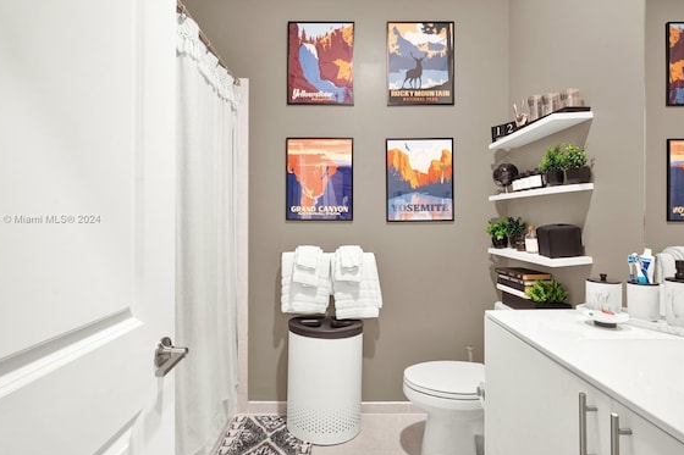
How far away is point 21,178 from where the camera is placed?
0.45 meters

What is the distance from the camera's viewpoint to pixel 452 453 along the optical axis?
1.79 meters

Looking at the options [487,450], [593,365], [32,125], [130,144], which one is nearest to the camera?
[32,125]

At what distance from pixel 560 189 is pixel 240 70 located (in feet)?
6.43

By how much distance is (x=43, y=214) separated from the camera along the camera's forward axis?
0.48 meters

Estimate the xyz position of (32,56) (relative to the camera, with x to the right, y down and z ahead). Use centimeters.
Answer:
(-40, -22, 46)

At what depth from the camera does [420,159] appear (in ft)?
7.67

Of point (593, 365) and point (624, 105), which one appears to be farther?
point (624, 105)

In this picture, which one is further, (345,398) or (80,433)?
(345,398)

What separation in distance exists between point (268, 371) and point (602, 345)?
6.10ft

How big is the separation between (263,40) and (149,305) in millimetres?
2090

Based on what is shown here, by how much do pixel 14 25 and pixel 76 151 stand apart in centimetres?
17

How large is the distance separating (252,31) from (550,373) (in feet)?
7.90

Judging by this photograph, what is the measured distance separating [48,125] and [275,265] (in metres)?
1.88

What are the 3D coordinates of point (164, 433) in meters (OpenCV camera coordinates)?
(-0.39, 0.45, 0.80)

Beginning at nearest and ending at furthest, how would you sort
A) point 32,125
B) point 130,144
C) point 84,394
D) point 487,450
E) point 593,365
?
1. point 32,125
2. point 84,394
3. point 130,144
4. point 593,365
5. point 487,450

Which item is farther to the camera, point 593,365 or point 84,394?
point 593,365

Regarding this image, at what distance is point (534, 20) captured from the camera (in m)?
2.03

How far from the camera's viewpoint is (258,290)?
2321mm

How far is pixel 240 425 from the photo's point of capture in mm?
2156

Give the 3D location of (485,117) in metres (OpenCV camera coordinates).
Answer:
(0.93, -0.71, 2.35)

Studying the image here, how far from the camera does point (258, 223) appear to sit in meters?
2.32

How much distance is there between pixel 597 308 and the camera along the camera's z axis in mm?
1287
